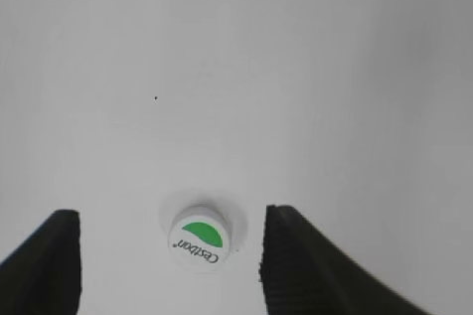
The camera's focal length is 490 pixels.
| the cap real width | 3 cm. |
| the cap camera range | 24 cm. |
